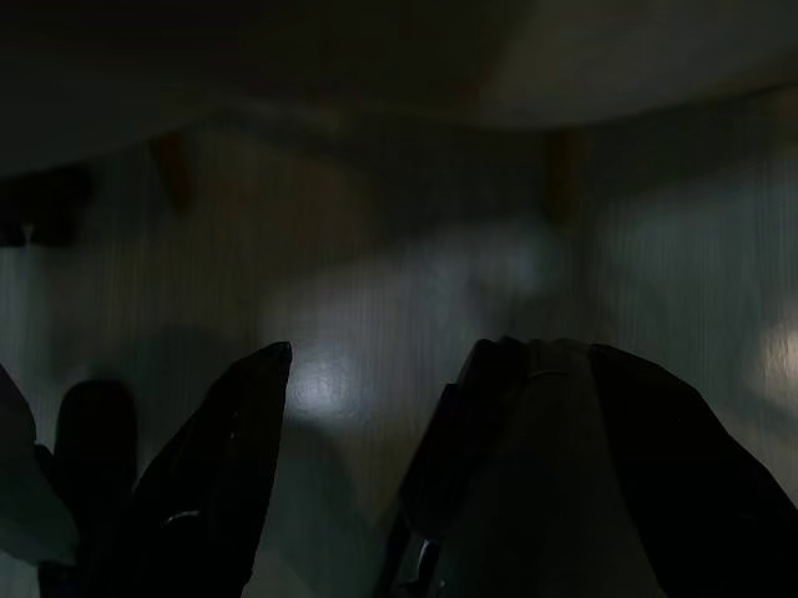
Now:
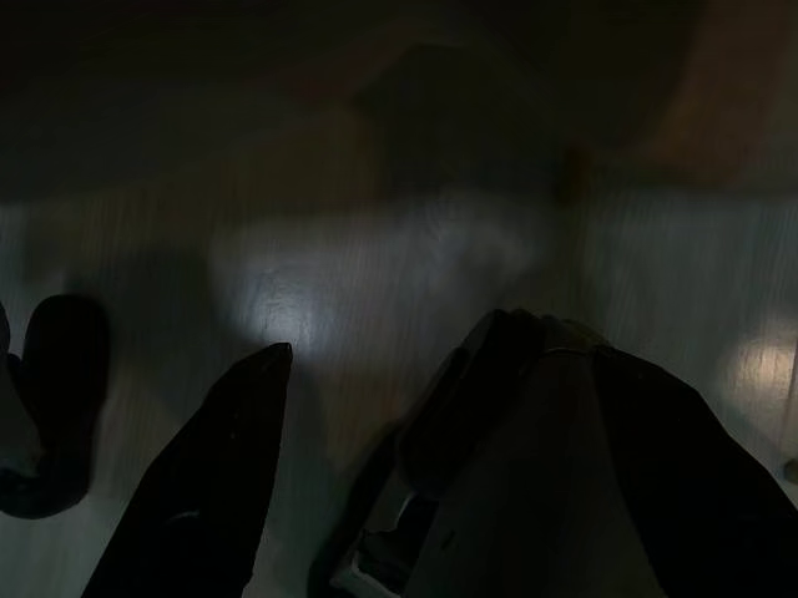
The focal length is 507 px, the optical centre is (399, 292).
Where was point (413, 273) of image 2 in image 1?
[419, 312]
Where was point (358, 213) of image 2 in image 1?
[358, 262]
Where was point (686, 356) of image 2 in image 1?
[708, 356]
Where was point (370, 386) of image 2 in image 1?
[394, 431]
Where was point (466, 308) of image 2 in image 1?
[477, 339]
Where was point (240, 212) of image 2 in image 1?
[245, 278]
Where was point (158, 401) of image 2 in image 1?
hidden
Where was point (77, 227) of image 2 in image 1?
[96, 315]
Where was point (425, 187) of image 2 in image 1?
[419, 228]
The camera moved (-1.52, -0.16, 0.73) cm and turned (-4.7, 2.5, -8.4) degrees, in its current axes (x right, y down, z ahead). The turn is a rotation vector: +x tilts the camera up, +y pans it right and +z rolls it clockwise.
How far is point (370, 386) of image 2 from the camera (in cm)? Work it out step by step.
In image 1: (394, 431)
Lens distortion: small
With the camera's turn undone = (394, 431) rotated by (4.7, -2.5, 8.4) degrees = (355, 384)
Shift in x = 355 − 370 = -15 px
Pixels from centre = 355 − 399 = -44 px
Depth = (focal length × move right − pixels from centre × move ahead) ÷ shift = (507 × (-1.52) − (-44) × 0.73) ÷ (-15) = (-770.64 − (-32.12)) ÷ (-15) = -738.52 ÷ (-15) = 49.2 cm
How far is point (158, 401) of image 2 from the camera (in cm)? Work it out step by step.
In image 1: hidden, so can't triangulate
Depth ≈ 49.2 cm
